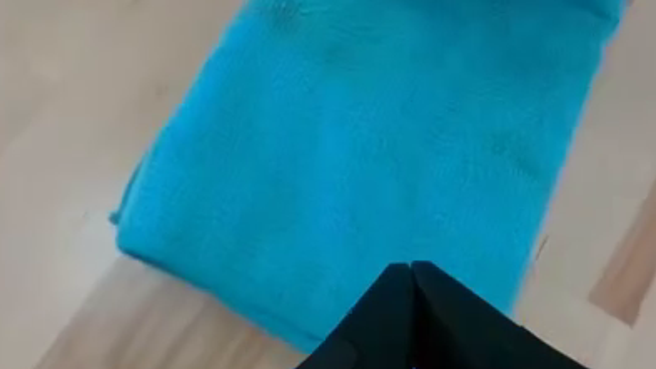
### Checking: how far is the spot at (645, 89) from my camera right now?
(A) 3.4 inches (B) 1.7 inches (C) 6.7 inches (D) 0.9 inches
C

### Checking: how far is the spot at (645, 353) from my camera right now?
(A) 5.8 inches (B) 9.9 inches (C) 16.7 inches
A

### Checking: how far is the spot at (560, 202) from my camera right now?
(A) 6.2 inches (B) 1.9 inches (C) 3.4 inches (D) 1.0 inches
A

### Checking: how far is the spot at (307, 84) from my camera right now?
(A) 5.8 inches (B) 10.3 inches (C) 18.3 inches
A

